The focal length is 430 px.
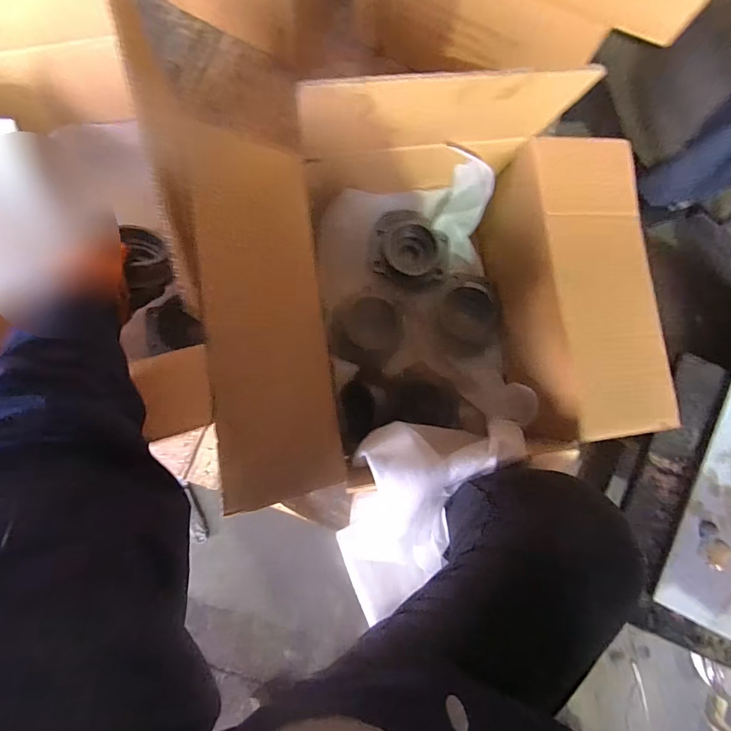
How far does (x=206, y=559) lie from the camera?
0.734 meters

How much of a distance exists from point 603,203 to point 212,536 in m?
0.780

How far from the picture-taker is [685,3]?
524 mm

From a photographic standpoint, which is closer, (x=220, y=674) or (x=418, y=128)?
(x=418, y=128)

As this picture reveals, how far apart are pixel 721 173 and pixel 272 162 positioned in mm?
671

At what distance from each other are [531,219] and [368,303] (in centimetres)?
23.7

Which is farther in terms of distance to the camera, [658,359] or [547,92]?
[658,359]

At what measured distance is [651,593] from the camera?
0.527 m

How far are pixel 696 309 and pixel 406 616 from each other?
0.986m

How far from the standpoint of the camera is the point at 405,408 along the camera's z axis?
614mm

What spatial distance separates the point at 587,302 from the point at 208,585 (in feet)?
2.415

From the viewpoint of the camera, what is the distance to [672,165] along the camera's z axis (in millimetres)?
667

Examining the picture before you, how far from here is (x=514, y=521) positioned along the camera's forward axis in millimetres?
376

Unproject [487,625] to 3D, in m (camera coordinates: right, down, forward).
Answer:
(0.105, 0.225, 0.369)

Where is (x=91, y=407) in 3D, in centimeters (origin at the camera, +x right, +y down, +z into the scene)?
(-17.8, 2.7, 27.6)

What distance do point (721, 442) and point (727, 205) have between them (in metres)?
0.710

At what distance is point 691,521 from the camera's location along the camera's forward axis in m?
0.545

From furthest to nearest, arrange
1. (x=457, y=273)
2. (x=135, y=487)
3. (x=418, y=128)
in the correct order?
1. (x=457, y=273)
2. (x=418, y=128)
3. (x=135, y=487)

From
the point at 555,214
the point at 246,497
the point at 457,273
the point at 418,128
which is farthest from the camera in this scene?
the point at 457,273

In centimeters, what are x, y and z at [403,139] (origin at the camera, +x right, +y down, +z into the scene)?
(4.2, -24.5, 46.2)

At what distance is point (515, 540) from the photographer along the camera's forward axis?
0.372m

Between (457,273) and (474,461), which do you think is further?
(457,273)

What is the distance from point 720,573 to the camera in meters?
0.536
